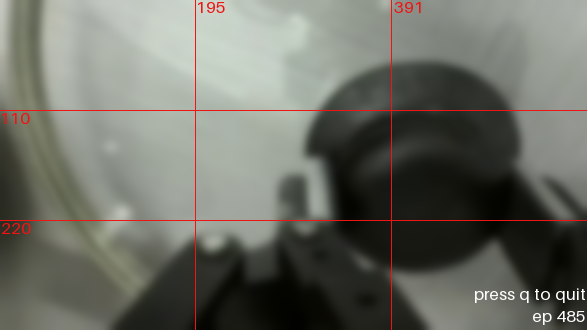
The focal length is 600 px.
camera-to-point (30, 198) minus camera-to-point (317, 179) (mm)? 120
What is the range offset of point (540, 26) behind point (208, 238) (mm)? 80
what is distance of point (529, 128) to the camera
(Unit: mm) 220
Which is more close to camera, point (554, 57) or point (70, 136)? point (554, 57)
